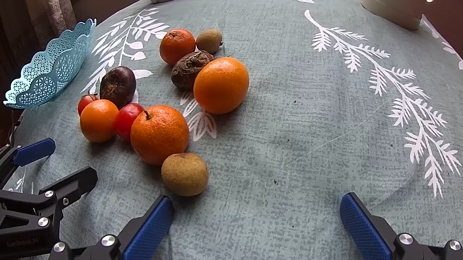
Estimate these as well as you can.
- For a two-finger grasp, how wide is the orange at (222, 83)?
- The orange at (222, 83) has a width of 0.042 meters.
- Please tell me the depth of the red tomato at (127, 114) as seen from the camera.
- Seen from the camera, the red tomato at (127, 114) lies at a depth of 0.130 meters.
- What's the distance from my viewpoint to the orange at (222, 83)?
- The depth of the orange at (222, 83) is 0.130 meters.
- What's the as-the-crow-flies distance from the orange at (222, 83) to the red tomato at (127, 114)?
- Going straight from the orange at (222, 83) to the red tomato at (127, 114) covers 0.075 meters.
